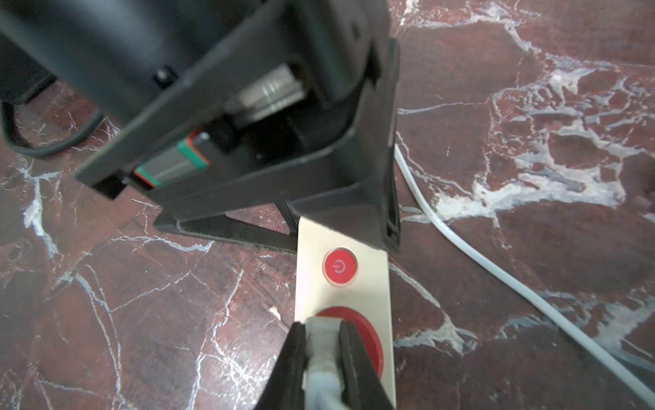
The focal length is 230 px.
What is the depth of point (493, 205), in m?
0.134
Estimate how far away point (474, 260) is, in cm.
12.9
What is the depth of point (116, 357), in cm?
15.8
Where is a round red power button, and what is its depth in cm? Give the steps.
Location: (339, 265)
Edge pixels: (323, 267), (357, 267)
Size in pixels = 357 - 323 = 34 px
Real size ≈ 1.6 cm
Depth = focal length × real size / size in pixels = 230 × 1.6 / 34 = 10.8 cm
